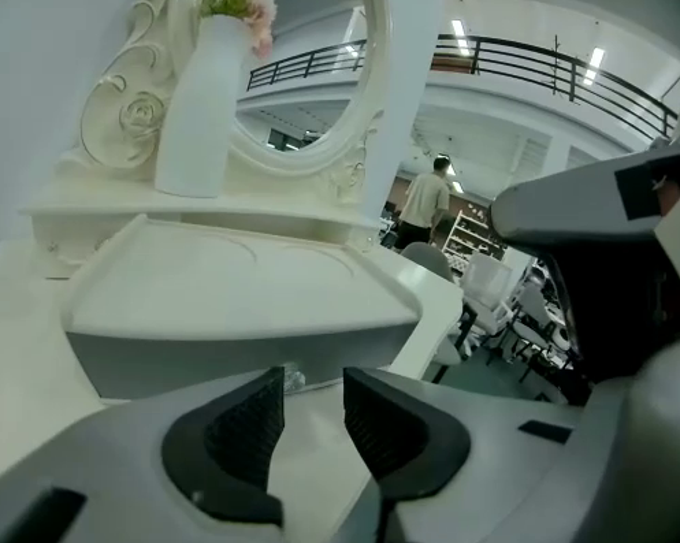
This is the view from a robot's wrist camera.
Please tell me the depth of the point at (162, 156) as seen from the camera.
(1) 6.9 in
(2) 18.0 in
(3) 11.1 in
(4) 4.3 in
1
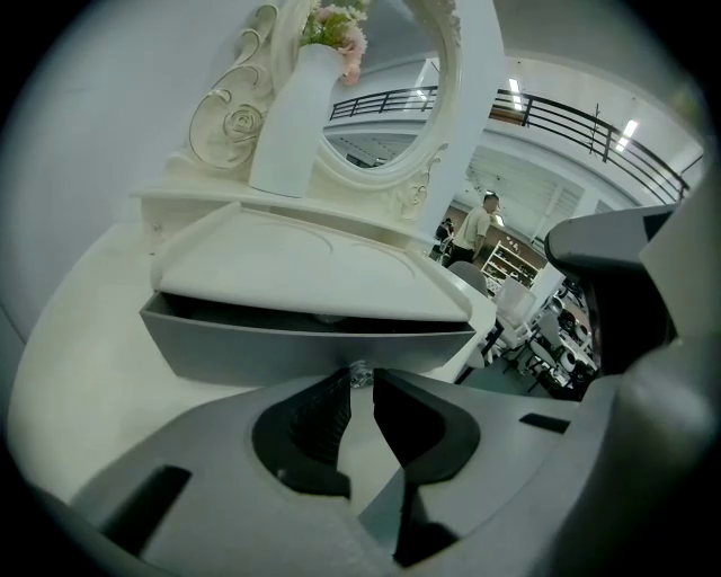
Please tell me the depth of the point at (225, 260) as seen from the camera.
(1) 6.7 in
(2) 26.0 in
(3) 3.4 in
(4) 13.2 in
3
